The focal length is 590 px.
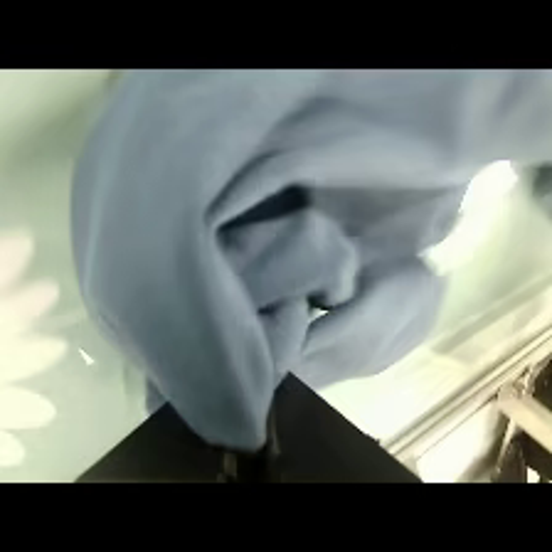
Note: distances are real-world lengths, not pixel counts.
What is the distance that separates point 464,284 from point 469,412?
0.144 metres

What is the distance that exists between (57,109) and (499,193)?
32.1 cm

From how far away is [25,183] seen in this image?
18.0 cm

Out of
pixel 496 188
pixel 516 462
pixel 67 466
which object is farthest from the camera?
pixel 516 462

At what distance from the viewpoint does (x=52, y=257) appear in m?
0.199

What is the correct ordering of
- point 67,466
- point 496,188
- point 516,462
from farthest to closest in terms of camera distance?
1. point 516,462
2. point 496,188
3. point 67,466

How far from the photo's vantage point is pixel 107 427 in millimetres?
248

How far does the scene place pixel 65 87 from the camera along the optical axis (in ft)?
0.575

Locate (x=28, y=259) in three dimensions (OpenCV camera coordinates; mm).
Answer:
(-75, -8, 193)

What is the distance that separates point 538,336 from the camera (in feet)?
1.861

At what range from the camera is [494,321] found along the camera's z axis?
1.589ft

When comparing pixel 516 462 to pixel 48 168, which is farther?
pixel 516 462

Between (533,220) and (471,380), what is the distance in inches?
5.51

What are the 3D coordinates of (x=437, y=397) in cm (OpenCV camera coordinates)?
(14.1, 8.8, 46.2)

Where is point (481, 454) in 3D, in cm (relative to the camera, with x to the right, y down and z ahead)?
(21.8, 16.4, 57.4)

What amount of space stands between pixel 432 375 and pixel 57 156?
0.341m

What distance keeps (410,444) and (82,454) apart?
0.283 m

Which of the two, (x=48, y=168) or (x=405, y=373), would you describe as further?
(x=405, y=373)

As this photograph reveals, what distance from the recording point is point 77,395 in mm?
231

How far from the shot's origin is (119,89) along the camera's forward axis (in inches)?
7.31

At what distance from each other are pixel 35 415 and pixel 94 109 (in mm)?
115

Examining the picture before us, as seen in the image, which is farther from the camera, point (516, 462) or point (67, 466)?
point (516, 462)

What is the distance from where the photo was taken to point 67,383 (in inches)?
8.87
